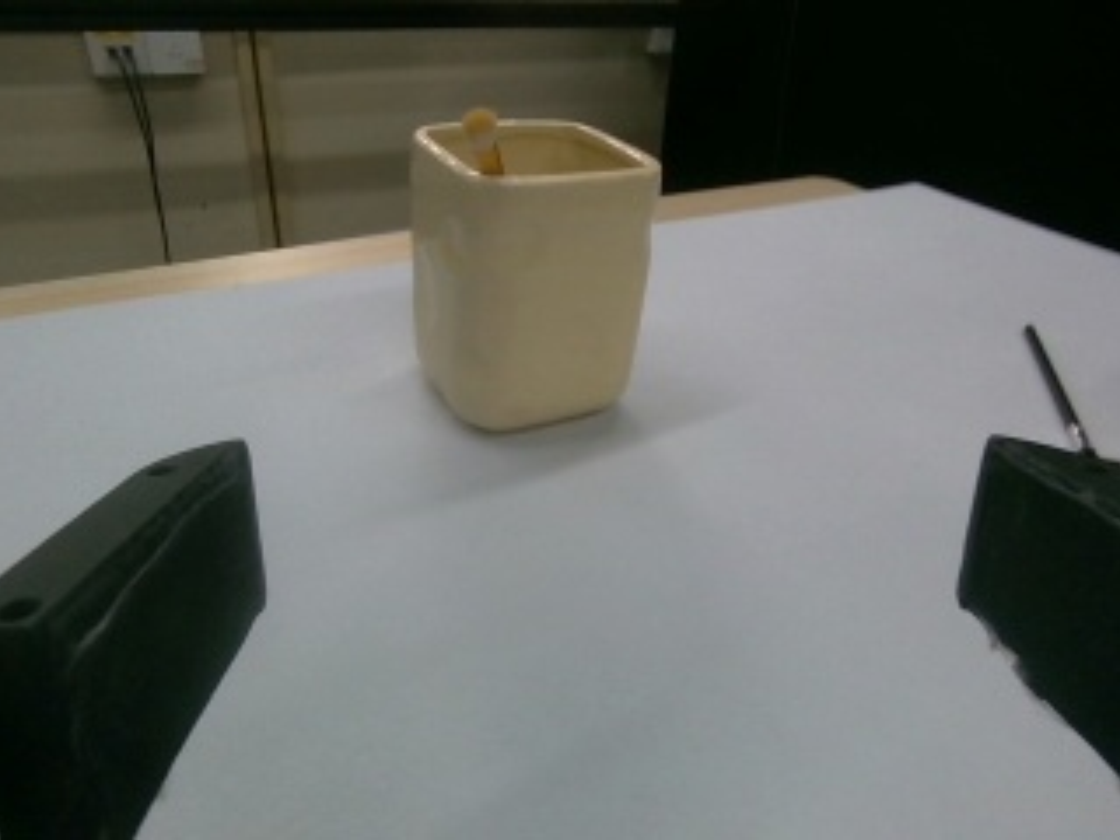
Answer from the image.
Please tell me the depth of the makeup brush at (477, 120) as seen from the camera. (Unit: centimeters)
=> 24 centimeters.
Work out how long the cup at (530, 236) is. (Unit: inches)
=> 5 inches.
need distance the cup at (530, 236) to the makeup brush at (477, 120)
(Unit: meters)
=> 0.04 meters.
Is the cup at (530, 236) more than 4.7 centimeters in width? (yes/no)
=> Yes.
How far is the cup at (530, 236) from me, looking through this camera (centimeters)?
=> 27 centimeters.
